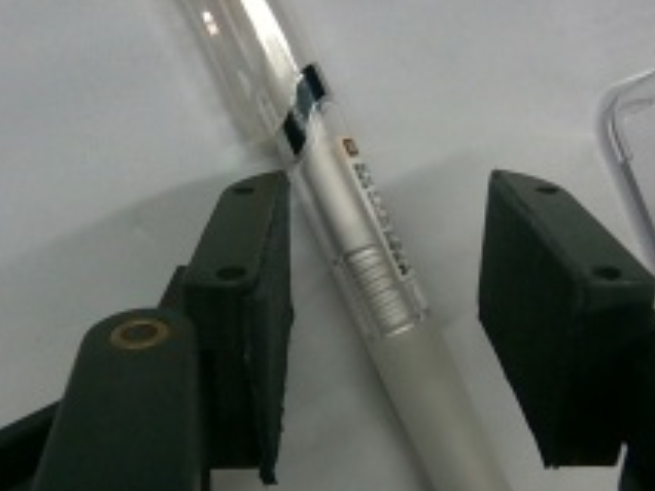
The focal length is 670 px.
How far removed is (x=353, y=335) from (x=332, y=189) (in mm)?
25

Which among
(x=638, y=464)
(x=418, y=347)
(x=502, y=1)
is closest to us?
(x=638, y=464)

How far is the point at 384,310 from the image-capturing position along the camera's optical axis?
104 mm

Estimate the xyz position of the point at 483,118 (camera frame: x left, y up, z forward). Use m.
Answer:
(-0.028, 0.023, 0.121)

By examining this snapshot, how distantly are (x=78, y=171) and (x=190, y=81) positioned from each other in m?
0.023

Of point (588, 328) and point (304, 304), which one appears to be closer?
point (588, 328)

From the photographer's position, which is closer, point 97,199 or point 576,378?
point 576,378

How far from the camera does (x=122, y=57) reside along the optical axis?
110 millimetres

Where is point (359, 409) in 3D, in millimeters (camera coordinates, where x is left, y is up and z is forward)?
(-5, -27, 110)

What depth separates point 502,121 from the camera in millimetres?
121

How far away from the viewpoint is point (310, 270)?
111 mm

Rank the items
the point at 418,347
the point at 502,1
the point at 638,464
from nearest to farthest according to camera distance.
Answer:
the point at 638,464, the point at 418,347, the point at 502,1

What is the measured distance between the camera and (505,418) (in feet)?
0.375

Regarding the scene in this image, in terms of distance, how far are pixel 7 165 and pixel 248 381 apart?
0.199 feet

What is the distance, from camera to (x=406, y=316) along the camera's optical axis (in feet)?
0.342

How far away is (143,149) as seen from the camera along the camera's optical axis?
0.108 m

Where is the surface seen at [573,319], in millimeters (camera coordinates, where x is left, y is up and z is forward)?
(-26, -8, 71)

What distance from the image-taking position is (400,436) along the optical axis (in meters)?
0.110

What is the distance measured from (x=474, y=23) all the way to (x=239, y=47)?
4.4cm

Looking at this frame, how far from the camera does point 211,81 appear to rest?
4.41 inches

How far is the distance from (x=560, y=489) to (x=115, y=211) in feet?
0.290

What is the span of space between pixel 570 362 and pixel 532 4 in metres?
0.080

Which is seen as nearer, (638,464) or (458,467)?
(638,464)
